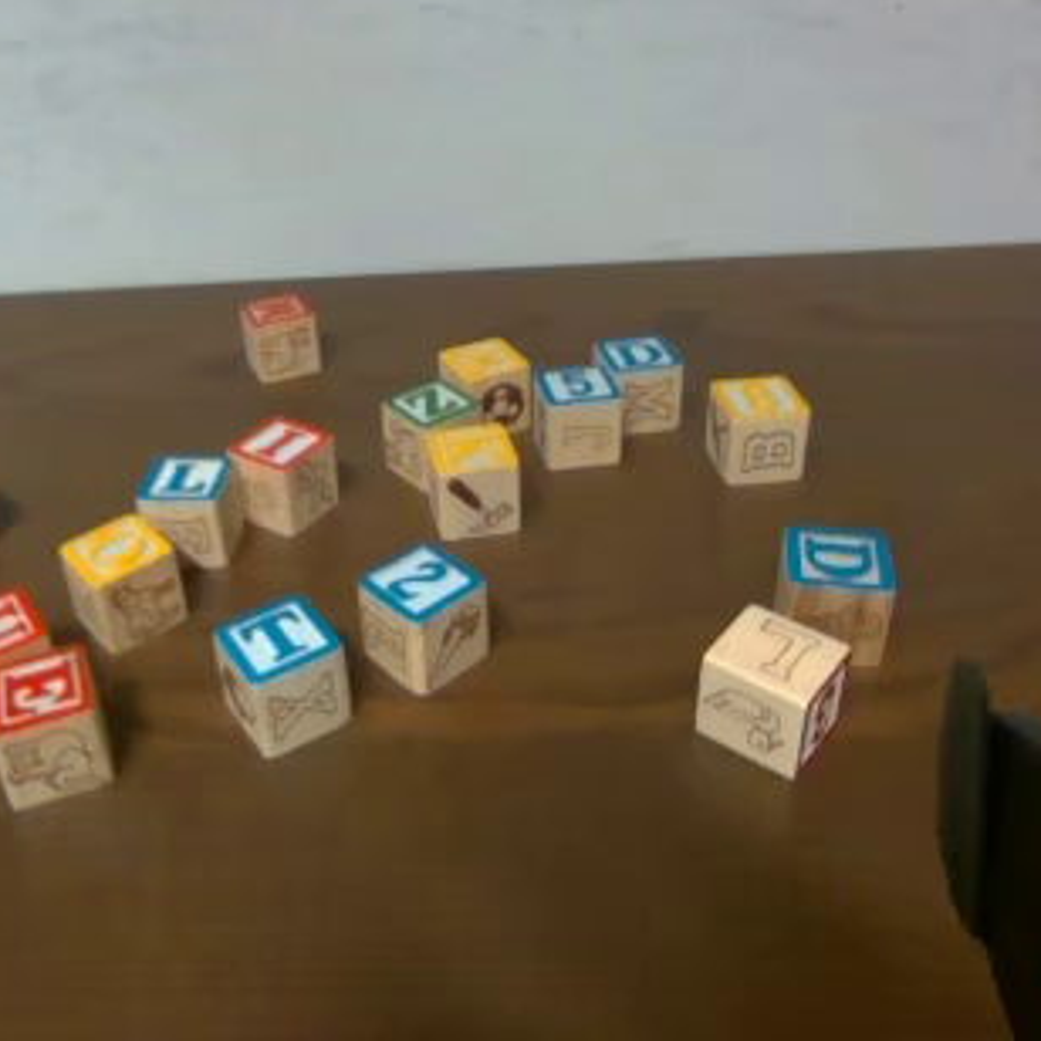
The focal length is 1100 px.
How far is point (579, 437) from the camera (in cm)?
43.6
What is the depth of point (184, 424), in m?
0.496
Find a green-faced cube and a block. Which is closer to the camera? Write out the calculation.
Green-faced cube: pixel (434, 410), depth ~ 42.9 cm
Block: pixel (772, 667), depth ~ 29.8 cm
Depths: 29.8 < 42.9
Closer: block
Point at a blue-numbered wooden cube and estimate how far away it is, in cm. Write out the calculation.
Position in the image: (839, 562)
Endpoints: (778, 586), (895, 600)
Size in the image = sqrt((895 - 778)**2 + (600 - 586)**2) = 118 px
Real size ~ 3.3 cm
Depth = focal length * real size / size in the image = 1100 * 3.3 / 118 = 30.8 cm
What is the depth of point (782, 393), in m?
0.420
